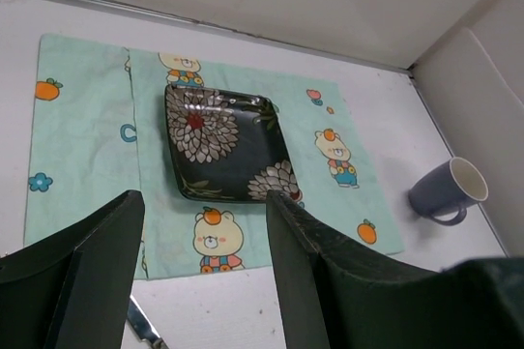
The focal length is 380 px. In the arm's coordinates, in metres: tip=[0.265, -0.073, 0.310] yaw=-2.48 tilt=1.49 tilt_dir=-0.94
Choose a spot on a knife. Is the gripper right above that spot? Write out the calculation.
Knife: at (144, 329)
Where the gripper would land: (95, 327)
Offset right in the picture ≈ 0.050 m
Offset up in the picture ≈ 0.003 m
Picture right, in the arm's axes = (cos(yaw), sin(yaw)) = (cos(-2.48), sin(-2.48)) = (-0.789, -0.614)
Picture up, in the arm's axes = (-sin(yaw), cos(yaw)) = (0.614, -0.789)
Move = offset right × picture right + offset up × picture up = 0.050 × (-0.789, -0.614) + 0.003 × (0.614, -0.789) = (-0.038, -0.033) m
Target = tip + move = (0.265, -0.073) + (-0.038, -0.033) = (0.227, -0.106) m
Distance to move = √((-0.038)² + (-0.033)²) = 0.050 m
Lined up (within 0.02 m)? 0.050 ≥ 0.02, so no
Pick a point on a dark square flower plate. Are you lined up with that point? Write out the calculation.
Dark square flower plate: at (228, 150)
Where the gripper would land: (95, 327)
Offset right in the picture ≈ 0.149 m
Offset up in the picture ≈ 0.254 m
Picture right, in the arm's axes = (cos(yaw), sin(yaw)) = (cos(-2.48), sin(-2.48)) = (-0.789, -0.614)
Picture up, in the arm's axes = (-sin(yaw), cos(yaw)) = (0.614, -0.789)
Move = offset right × picture right + offset up × picture up = 0.149 × (-0.789, -0.614) + 0.254 × (0.614, -0.789) = (0.038, -0.292) m
Target = tip + move = (0.265, -0.073) + (0.038, -0.292) = (0.303, -0.365) m
Distance to move = √(0.038² + (-0.292)²) = 0.294 m
Lined up (within 0.02 m)? 0.294 ≥ 0.02, so no
